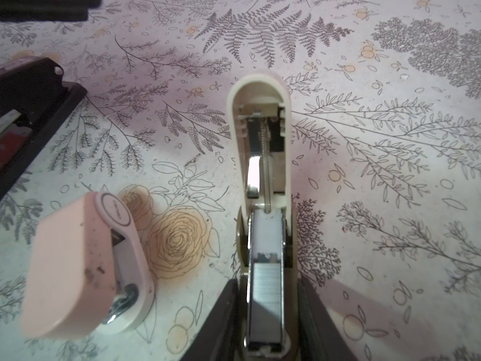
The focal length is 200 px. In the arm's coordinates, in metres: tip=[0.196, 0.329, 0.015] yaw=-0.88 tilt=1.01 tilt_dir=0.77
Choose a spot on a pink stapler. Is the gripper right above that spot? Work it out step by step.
Pink stapler: pixel (86, 268)
Where the gripper would land: (265, 290)
Offset right in the image ≈ -0.065 m
Offset up in the image ≈ 0.007 m
Image right, in the arm's axes = (cos(yaw), sin(yaw)) = (cos(-0.88), sin(-0.88)) = (0.637, -0.771)
Image up, in the arm's axes = (-sin(yaw), cos(yaw)) = (0.771, 0.637)
Move = offset right * image right + offset up * image up = -0.065 * (0.637, -0.771) + 0.007 * (0.771, 0.637) = (-0.036, 0.055) m
Target = tip + move = (0.196, 0.329) + (-0.036, 0.055) = (0.160, 0.384) m
Length of the move = sqrt((-0.036)^2 + 0.055^2) = 0.066 m
Lined up (within 0.02 m)? 0.066 >= 0.02, so no
